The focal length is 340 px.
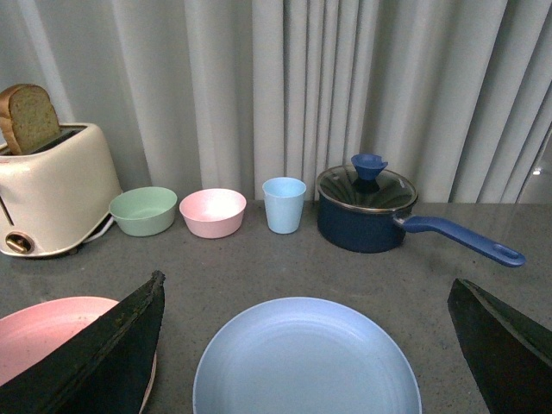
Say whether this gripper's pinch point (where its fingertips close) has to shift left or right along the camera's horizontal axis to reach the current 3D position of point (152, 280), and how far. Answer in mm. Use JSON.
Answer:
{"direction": "left", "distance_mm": 43}

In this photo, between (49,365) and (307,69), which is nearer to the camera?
(49,365)

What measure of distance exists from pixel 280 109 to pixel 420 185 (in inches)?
13.32

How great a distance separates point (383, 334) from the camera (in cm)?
39.1

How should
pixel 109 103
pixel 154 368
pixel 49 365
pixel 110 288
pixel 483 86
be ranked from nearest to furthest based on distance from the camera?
pixel 49 365 → pixel 154 368 → pixel 110 288 → pixel 483 86 → pixel 109 103

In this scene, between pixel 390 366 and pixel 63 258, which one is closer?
pixel 390 366

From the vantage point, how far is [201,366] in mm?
347

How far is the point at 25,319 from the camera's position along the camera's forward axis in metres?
0.398

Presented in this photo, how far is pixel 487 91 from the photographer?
60.5cm

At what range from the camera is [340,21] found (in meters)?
0.535

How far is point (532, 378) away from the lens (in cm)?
7.2

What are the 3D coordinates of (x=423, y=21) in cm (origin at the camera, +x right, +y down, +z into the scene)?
(23.3, -30.0, 53.8)

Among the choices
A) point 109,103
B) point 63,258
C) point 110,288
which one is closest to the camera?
point 110,288

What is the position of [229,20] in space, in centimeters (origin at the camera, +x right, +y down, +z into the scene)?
(-7.5, -30.9, 55.2)

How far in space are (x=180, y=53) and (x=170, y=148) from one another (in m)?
0.177

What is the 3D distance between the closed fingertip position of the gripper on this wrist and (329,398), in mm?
304

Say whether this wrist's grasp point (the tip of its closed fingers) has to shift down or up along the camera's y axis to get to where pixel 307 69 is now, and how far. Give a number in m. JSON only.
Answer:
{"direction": "up", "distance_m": 0.260}

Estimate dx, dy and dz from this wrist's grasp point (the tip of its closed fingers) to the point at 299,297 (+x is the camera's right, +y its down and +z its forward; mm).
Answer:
(22, 87, 337)

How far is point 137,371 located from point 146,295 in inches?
0.72

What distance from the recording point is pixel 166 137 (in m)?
0.660

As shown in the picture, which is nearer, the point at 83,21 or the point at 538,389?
the point at 538,389

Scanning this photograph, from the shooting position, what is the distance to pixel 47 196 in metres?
0.488

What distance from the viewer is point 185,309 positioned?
0.455 m

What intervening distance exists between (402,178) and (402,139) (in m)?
0.084

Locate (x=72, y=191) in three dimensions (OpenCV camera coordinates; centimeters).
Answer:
(-31.7, -3.1, 53.1)

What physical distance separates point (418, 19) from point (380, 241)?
0.358m

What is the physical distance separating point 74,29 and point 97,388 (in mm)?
674
